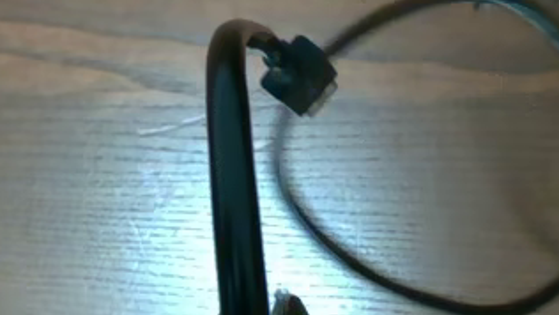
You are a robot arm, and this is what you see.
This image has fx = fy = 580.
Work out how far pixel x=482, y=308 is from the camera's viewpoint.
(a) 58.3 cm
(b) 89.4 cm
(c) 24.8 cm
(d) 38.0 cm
(c)
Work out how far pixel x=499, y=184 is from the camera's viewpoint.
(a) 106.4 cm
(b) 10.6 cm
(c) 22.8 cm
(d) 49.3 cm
(c)
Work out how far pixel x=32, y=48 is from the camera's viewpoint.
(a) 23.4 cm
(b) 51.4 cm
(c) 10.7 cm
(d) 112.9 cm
(a)
